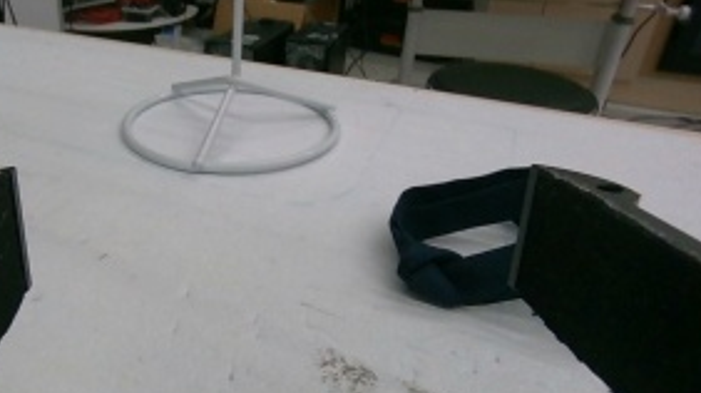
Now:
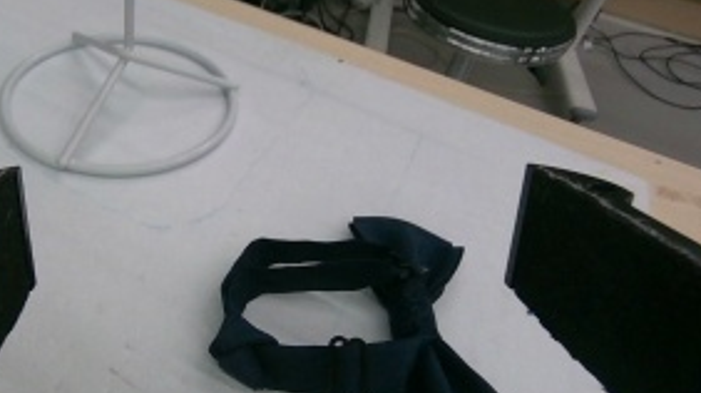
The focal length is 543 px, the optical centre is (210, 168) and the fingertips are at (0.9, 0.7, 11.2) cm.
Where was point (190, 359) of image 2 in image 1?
[375, 291]
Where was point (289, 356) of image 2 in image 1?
[476, 266]
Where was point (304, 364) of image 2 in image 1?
[493, 269]
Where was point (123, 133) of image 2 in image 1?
[241, 146]
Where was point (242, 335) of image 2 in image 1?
[425, 253]
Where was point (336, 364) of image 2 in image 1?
[524, 262]
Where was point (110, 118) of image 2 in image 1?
[226, 137]
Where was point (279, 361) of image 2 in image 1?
[467, 273]
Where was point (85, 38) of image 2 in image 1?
[186, 85]
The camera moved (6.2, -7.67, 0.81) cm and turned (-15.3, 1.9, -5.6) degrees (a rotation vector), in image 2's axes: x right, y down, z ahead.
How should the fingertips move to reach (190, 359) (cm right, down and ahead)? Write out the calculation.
Match in image 1: (375, 291)
Lens distortion: small
Without the rotation = (375, 291) rotated by (15.3, -1.9, 5.6) degrees = (346, 158)
Parallax in y = 158 − 359 = -201 px
Pixels from centre = 158 − 168 = -10 px
Depth = (focal length × move down − pixels from centre × move ahead) ÷ parallax = (543 × (-7.67) − (-10) × 0.81) ÷ (-201) = (-4164.81 − (-8.1)) ÷ (-201) = -4156.71 ÷ (-201) = 20.7 cm
Right of the camera = (x − centre x) × depth ÷ focal length = (190 − 210) × 20.7 ÷ 543 = -0.8 cm
Down from the camera = (y − centre y) × depth ÷ focal length = (359 − 168) × 20.7 ÷ 543 = 7.3 cm
Offset = (right, down, depth) − fingertips = (-0.8, 7.3, 20.7) − (0.9, 0.7, 11.2) = (-1.7, 6.6, 9.5) cm
Would the fingertips close on that exact spot? no
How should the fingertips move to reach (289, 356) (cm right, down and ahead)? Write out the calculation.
Match in image 1: (476, 266)
Lens distortion: small
Without the rotation = (476, 266) rotated by (15.3, -1.9, 5.6) degrees = (446, 143)
Parallax in y = 143 − 356 = -213 px
Pixels from centre = 143 − 168 = -25 px
Depth = (focal length × move down − pixels from centre × move ahead) ÷ parallax = (543 × (-7.67) − (-25) × 0.81) ÷ (-213) = (-4164.81 − (-20.25)) ÷ (-213) = -4144.56 ÷ (-213) = 19.5 cm
Right of the camera = (x − centre x) × depth ÷ focal length = (289 − 210) × 19.5 ÷ 543 = 2.8 cm
Down from the camera = (y − centre y) × depth ÷ focal length = (356 − 168) × 19.5 ÷ 543 = 6.8 cm
Offset = (right, down, depth) − fingertips = (2.8, 6.8, 19.5) − (0.9, 0.7, 11.2) = (1.9, 6.1, 8.3) cm
Would the fingertips close on that exact spot? no
